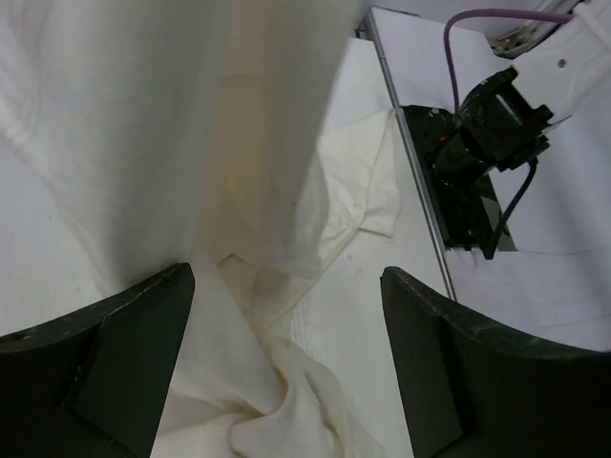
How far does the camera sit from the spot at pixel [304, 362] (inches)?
Roughly 12.4 in.
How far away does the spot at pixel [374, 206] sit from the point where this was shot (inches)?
16.3 in from the camera.
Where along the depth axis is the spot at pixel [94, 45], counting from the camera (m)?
It's 0.083 m away.
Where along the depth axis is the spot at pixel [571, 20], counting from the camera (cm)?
Roughly 29.0 cm from the viewpoint.
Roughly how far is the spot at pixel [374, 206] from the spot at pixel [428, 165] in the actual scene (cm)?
About 10.2 cm, straight-line.
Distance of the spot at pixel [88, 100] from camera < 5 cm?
no
